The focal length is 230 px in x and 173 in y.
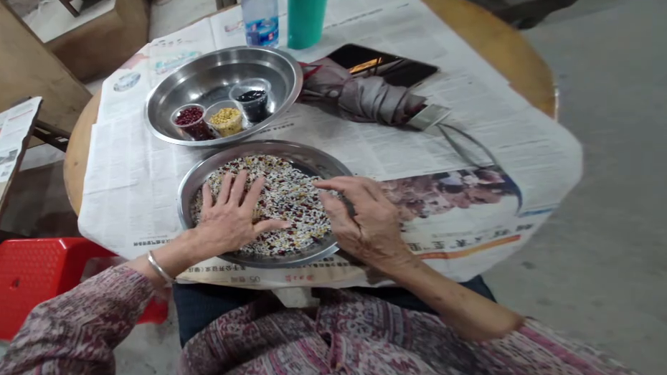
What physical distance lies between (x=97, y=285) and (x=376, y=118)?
46.9 cm

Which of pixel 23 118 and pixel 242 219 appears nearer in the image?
pixel 242 219

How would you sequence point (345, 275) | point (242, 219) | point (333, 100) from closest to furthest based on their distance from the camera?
point (242, 219)
point (345, 275)
point (333, 100)

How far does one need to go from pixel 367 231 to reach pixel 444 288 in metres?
0.10

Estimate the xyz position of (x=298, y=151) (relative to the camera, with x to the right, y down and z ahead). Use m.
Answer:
(-0.042, -0.071, 0.384)

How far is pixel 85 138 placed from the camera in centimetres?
37.3

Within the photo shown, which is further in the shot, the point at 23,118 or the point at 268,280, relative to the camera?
the point at 23,118

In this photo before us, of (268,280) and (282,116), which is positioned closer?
(268,280)

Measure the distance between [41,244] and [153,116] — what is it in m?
0.54

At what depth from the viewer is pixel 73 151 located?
356mm

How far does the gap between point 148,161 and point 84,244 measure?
343mm

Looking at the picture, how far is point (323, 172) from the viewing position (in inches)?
15.29

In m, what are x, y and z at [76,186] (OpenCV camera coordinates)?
(-0.512, -0.002, 0.323)

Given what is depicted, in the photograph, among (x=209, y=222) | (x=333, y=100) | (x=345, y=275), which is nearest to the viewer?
(x=209, y=222)

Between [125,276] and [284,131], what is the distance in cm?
38.0

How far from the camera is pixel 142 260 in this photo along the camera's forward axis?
0.663 ft

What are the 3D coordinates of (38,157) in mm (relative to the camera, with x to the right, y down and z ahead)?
(-1809, -288, 835)

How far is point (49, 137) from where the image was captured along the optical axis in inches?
25.61

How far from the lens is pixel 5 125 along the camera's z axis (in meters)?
0.42

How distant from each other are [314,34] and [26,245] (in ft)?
3.07

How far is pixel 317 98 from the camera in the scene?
0.43m

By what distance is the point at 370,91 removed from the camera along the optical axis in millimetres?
412

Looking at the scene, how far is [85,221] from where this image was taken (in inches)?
11.64
